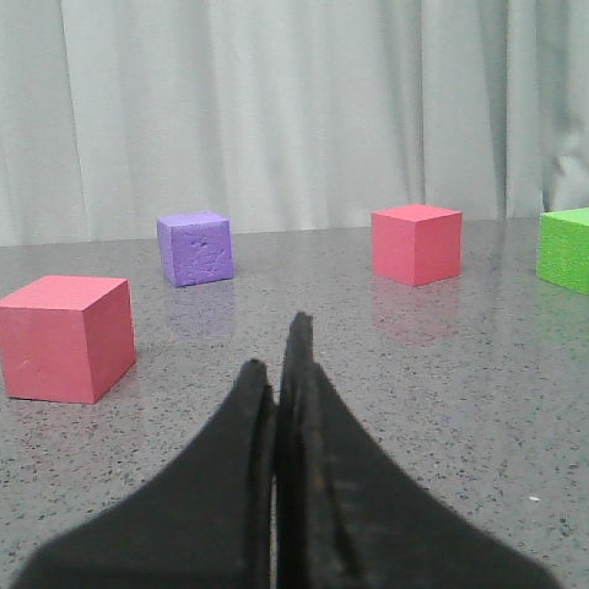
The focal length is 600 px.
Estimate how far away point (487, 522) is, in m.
0.252
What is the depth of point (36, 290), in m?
0.384
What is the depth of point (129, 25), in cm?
72.3
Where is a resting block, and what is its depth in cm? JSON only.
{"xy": [64, 334], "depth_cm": 35.4}
